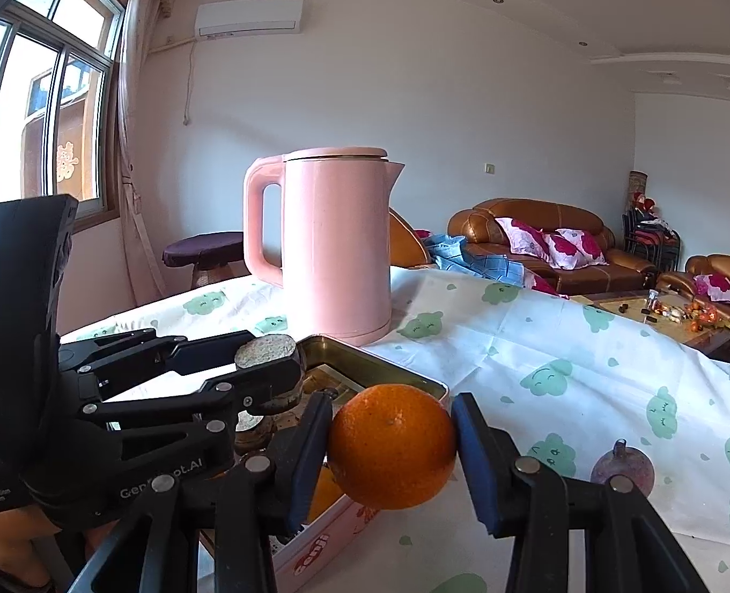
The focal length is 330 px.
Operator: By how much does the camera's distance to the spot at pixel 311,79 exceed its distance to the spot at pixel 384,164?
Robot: In this image, the spot at pixel 311,79 is behind the spot at pixel 384,164 by roughly 174 cm.
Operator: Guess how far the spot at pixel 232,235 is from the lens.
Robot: From where the picture was taken, the spot at pixel 232,235 is about 208 cm away.
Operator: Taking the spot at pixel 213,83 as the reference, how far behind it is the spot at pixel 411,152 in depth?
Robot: The spot at pixel 411,152 is farther from the camera than the spot at pixel 213,83 by 58 cm.
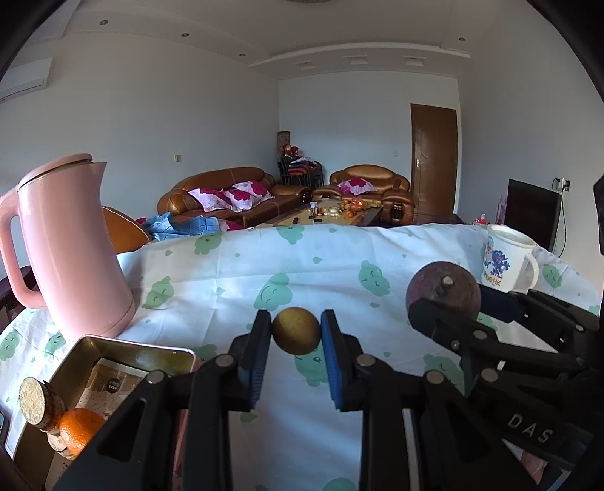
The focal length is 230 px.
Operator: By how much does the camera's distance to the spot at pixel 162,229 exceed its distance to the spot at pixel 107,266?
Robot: In this image, the spot at pixel 162,229 is behind the spot at pixel 107,266 by roughly 93 cm.
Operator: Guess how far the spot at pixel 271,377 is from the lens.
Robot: From where the picture was taken, the spot at pixel 271,377 is about 19 cm away.
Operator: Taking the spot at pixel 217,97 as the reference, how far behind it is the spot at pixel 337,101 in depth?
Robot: The spot at pixel 337,101 is farther from the camera than the spot at pixel 217,97 by 91 cm.
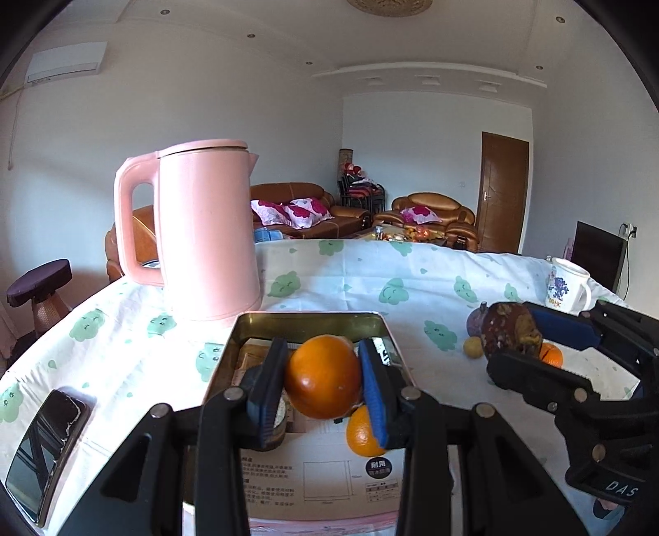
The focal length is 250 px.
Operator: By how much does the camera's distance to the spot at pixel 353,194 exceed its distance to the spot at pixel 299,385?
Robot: In this image, the spot at pixel 353,194 is behind the spot at pixel 299,385 by roughly 391 cm.
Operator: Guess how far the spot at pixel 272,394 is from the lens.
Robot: From where the picture was taken, the spot at pixel 272,394 is about 8 cm away.
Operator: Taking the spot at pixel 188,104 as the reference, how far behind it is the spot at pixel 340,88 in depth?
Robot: The spot at pixel 340,88 is farther from the camera than the spot at pixel 188,104 by 184 cm.
